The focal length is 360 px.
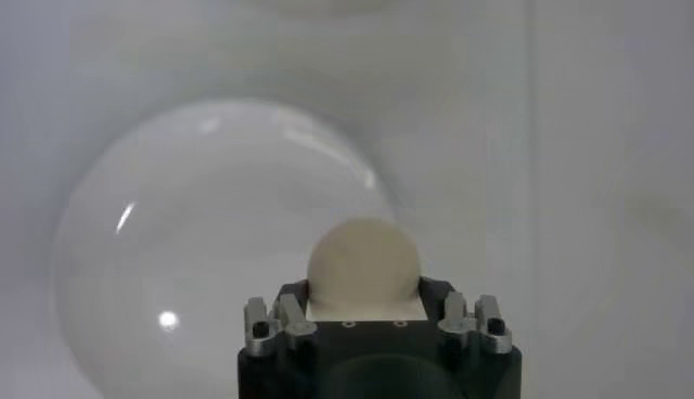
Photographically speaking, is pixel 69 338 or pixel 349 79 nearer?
pixel 69 338

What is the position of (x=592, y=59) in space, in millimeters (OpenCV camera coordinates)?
(308, -186, 448)

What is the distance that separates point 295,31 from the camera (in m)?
0.375

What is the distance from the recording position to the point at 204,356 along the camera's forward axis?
342 mm

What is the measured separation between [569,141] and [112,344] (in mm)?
554

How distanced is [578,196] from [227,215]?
0.426m

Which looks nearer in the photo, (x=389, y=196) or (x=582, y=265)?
(x=389, y=196)

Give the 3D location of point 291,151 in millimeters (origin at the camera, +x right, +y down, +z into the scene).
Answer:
(-59, -56, 362)

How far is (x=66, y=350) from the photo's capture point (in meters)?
0.310

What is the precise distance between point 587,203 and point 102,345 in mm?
553

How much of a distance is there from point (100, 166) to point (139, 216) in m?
0.052

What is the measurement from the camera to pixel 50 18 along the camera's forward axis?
30.6cm

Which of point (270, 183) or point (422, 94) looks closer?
point (270, 183)

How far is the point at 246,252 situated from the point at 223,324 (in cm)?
7.4

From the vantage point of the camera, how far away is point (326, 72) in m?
0.386

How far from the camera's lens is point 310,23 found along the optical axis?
38.0cm

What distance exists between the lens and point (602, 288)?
1.476 ft

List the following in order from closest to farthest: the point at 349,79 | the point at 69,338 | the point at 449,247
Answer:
the point at 69,338 < the point at 349,79 < the point at 449,247

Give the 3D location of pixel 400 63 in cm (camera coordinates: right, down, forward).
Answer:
(5.9, -16.6, 41.5)

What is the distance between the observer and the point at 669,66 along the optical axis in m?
0.445

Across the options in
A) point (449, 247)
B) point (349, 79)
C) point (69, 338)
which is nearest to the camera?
point (69, 338)

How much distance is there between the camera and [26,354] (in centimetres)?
30.1

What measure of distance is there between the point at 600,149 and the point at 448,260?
0.791 ft
